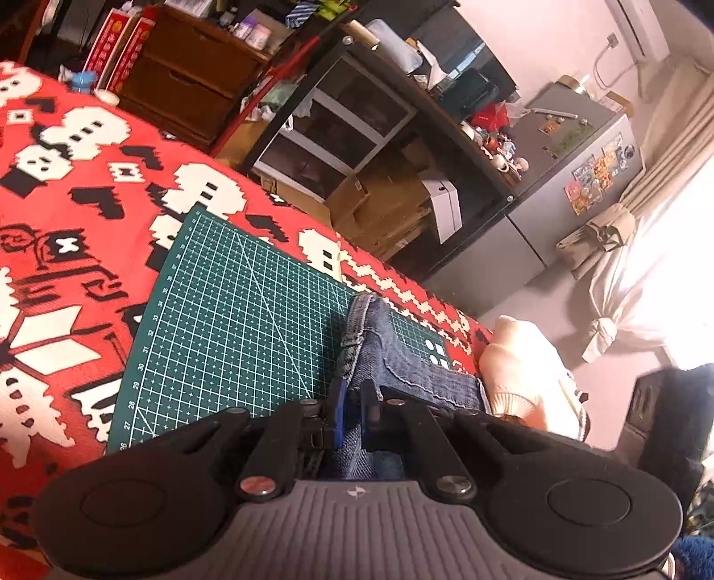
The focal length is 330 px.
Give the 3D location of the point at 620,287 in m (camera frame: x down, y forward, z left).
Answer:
(-0.112, 1.212, -1.253)

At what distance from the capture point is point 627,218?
113.5cm

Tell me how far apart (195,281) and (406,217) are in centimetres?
125.4

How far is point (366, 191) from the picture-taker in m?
1.39

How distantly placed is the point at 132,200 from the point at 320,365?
0.18m

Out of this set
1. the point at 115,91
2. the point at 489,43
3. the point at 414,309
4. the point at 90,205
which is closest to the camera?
the point at 90,205

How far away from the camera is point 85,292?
5.04 inches

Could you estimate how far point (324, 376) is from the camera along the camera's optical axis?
21.9cm

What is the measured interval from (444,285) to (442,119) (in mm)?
813

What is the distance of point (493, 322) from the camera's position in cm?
180.9

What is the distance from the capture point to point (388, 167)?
4.685ft

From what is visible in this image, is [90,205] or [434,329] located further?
[434,329]

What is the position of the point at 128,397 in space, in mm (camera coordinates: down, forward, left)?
(39, 120, 102)

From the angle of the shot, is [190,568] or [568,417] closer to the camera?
[190,568]

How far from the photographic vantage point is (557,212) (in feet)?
4.27

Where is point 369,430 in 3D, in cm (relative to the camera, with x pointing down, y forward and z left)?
(3.9, 10.3, -0.4)

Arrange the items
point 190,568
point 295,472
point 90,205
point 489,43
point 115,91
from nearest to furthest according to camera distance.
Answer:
point 190,568 → point 295,472 → point 90,205 → point 115,91 → point 489,43

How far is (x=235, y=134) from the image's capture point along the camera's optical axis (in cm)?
103.0

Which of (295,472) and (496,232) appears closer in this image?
(295,472)

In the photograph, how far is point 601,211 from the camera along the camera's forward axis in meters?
1.28

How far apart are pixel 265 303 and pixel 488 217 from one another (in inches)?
53.31

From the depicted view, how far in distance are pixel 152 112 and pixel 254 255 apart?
4.007ft

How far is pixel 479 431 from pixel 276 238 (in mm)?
243
